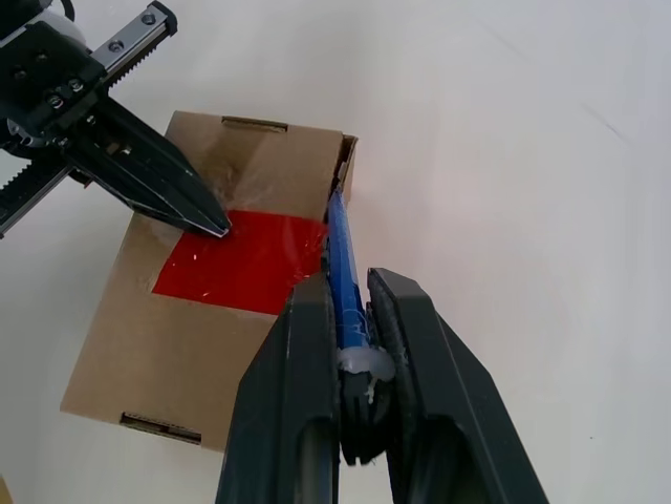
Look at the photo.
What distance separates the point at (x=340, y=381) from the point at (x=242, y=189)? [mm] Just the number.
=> 121
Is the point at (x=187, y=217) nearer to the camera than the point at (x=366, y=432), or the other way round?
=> point at (x=366, y=432)
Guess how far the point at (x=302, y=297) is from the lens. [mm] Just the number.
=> 77
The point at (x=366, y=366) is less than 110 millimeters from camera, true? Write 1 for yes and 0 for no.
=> 1
